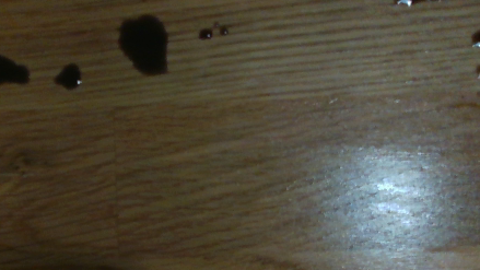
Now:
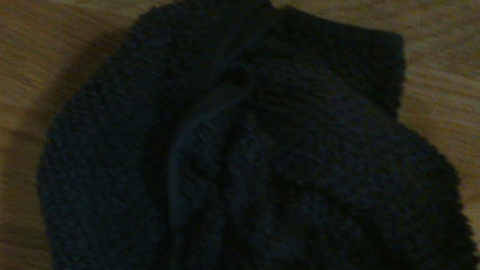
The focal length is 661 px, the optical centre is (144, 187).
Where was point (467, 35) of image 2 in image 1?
out of view
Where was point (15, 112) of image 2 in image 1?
out of view
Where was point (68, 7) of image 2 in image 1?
out of view
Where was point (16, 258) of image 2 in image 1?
out of view
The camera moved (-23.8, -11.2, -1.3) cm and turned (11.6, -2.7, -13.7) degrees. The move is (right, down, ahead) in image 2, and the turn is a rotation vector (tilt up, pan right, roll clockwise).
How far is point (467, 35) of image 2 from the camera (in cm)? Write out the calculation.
In image 1: out of view, so can't triangulate
Depth ≈ 28.9 cm
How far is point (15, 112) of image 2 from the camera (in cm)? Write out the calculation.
In image 1: out of view, so can't triangulate
Depth ≈ 28.6 cm
